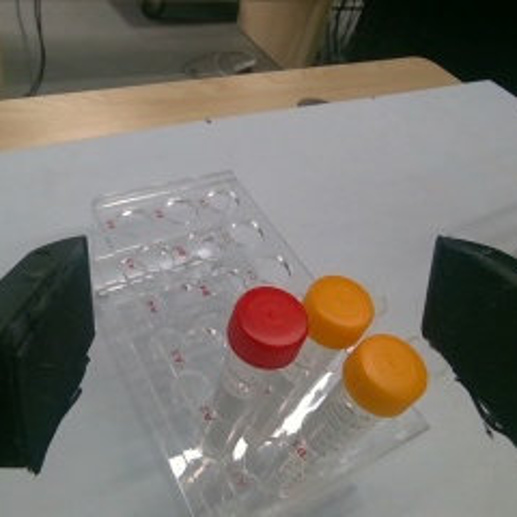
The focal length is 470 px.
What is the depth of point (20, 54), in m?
1.729
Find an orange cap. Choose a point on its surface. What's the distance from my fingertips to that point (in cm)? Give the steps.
Where the fingertips would meet: at (253, 285), depth ≈ 11.2 cm
Orange cap: at (337, 302), depth ≈ 13.8 cm
Forward = object depth − fingertip depth = 13.8 − 11.2 = 2.6 cm
Right of the fingertips ≈ 2.7 cm
Down from the fingertips ≈ 0.7 cm
Total distance = √(forward² + right² + down²) = √(2.6² + 2.7² + 0.7²) = 3.8 cm
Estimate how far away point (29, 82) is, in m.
1.621
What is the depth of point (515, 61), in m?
0.984
